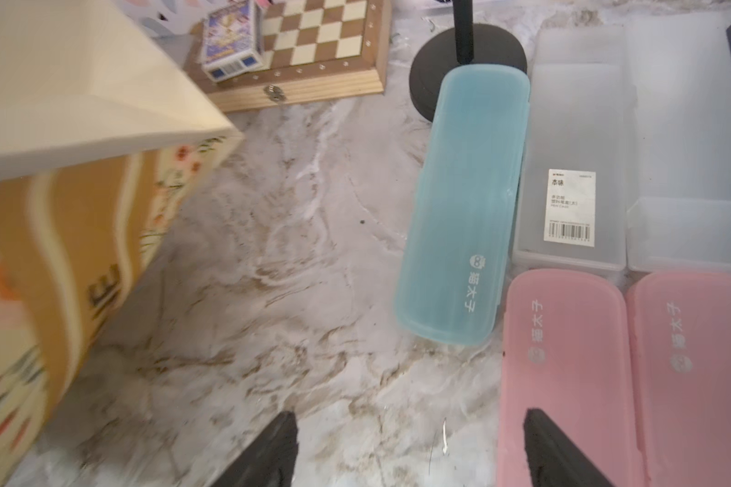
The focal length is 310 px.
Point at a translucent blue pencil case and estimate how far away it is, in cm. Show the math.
Position in the image: (456, 257)
Opposite edges: (439, 341), (493, 65)
Size in pixels = √((493 − 439)² + (341 − 65)²) = 281 px
Actual size ≈ 22.0 cm
Distance = focal length × actual size ÷ size in pixels = 310 × 22.0 ÷ 281 = 24.3 cm
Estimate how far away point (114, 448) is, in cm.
24.9
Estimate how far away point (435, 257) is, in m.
0.231
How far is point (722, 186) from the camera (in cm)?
20.4
